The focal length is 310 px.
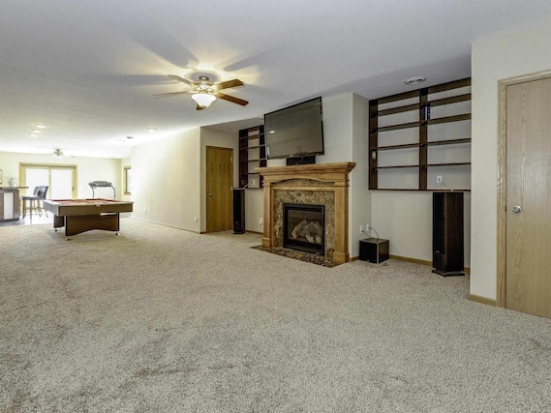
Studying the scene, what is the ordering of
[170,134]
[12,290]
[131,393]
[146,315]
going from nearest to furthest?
[131,393] → [146,315] → [12,290] → [170,134]

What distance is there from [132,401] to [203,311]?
109cm

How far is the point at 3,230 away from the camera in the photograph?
6713 mm

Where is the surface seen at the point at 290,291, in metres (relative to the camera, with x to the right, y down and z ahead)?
(0.14, 0.84, 3.09)

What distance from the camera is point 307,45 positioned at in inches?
113

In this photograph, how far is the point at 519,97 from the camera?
269 cm

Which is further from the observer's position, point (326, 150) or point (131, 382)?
point (326, 150)

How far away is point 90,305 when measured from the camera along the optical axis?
8.66 ft

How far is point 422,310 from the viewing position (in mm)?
2650

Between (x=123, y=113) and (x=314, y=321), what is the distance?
15.9 ft

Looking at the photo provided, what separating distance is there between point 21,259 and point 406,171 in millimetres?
5444

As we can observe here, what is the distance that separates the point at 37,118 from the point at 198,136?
9.63ft

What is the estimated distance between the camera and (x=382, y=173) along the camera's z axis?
4.66m

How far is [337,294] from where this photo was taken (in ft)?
9.94

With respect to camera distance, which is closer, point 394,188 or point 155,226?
point 394,188

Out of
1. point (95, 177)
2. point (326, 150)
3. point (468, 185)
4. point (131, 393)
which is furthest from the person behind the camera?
point (95, 177)

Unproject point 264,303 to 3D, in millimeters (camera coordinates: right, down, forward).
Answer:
(-96, 853, 2760)

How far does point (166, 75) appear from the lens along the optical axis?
3.55 metres

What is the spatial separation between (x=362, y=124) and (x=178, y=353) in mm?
3814

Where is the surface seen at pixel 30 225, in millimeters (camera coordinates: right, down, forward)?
(-6081, 481, 7544)

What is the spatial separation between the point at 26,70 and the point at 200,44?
82.7 inches

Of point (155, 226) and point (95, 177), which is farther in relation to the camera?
point (95, 177)

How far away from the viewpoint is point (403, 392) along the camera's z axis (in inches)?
62.8
